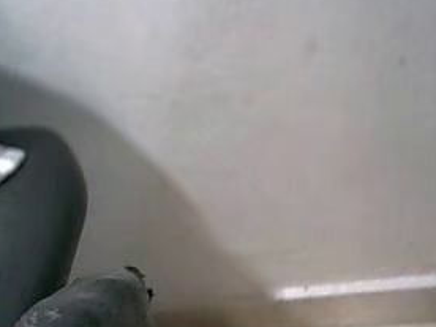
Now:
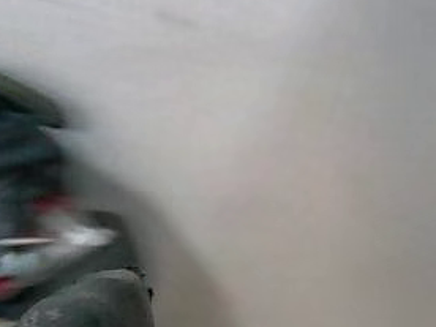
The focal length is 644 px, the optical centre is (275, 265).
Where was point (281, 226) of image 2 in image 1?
[243, 118]
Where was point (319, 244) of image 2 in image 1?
[289, 133]
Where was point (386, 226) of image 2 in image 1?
[362, 105]
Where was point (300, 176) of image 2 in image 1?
[256, 56]
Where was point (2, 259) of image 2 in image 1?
out of view
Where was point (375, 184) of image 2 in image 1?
[344, 56]
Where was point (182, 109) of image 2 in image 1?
out of view
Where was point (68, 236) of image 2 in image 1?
out of view
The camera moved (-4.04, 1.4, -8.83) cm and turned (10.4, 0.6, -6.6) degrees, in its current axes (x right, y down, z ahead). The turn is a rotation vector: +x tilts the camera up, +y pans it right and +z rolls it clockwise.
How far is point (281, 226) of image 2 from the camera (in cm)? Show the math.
Same point in image 1: (243, 118)
Lens distortion: small
Without the rotation = (243, 118) rotated by (-10.4, -0.6, 6.6) degrees = (247, 234)
Parallax in x = 247 - 281 = -34 px
Pixels from centre = 247 - 275 = -28 px
Depth = (focal length * move right - pixels from centre * move ahead) / parallax = (644 * (-4.04) - (-28) * (-8.83)) / (-34) = (-2601.76 - 247.24) / (-34) = -2849 / (-34) = 83.8 cm
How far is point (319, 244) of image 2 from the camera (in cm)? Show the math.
Same point in image 1: (289, 133)
Lens distortion: small
Without the rotation = (289, 133) rotated by (-10.4, -0.6, 6.6) degrees = (290, 253)
Parallax in x = 290 - 319 = -29 px
Pixels from centre = 290 - 275 = 15 px
Depth = (focal length * move right - pixels from centre * move ahead) / parallax = (644 * (-4.04) - 15 * (-8.83)) / (-29) = (-2601.76 - (-132.45)) / (-29) = -2469.31 / (-29) = 85.1 cm
